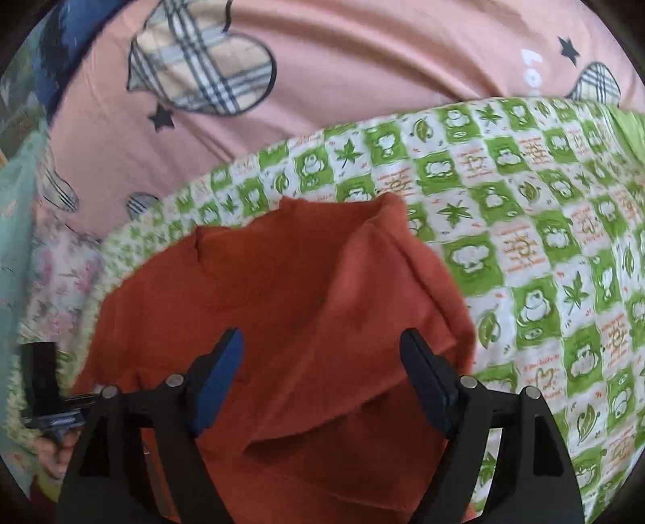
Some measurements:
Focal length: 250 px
camera-to-pink sheet @ (363, 69) distance: 19.6 cm
real distance the pink sheet @ (363, 69) to pixel (442, 298): 23.4 cm
deeper of pixel (230, 213) and pixel (275, 283): Pixel (230, 213)
pixel (235, 212) camera depth: 29.8 cm
